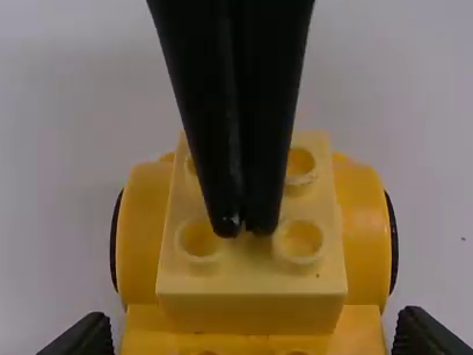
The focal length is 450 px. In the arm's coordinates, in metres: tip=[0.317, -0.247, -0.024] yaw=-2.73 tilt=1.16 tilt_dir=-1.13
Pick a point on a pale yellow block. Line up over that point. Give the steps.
Pale yellow block: at (253, 280)
Spot straight below the gripper: (253, 335)
Offset right in the picture ≈ 0.002 m
Offset up in the picture ≈ -0.002 m
Picture right, in the arm's axes = (cos(yaw), sin(yaw)) = (cos(-2.73), sin(-2.73)) = (-0.916, -0.400)
Picture up, in the arm's axes = (-sin(yaw), cos(yaw)) = (0.400, -0.916)
Move = offset right × picture right + offset up × picture up = 0.002 × (-0.916, -0.400) + (-0.002) × (0.400, -0.916) = (-0.003, 0.001) m
Target = tip + move = (0.317, -0.247) + (-0.003, 0.001) = (0.314, -0.246) m
Distance to move = √((-0.003)² + 0.001²) = 0.003 m
Already lined up (within 0.02 m)? 0.003 < 0.02, so yes
